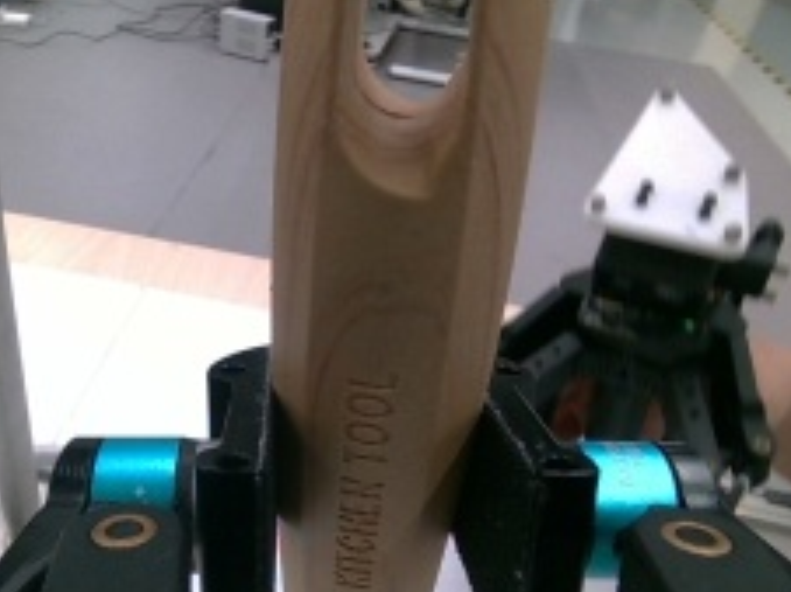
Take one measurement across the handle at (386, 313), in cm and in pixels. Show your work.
Actual size ≈ 2.4 cm
Opposite edges: (275, 304), (498, 323)
Size in the image = sqrt((498 - 275)^2 + (323 - 304)^2) = 224 px
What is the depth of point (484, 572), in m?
0.091
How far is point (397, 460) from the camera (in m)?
0.089
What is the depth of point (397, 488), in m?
0.091
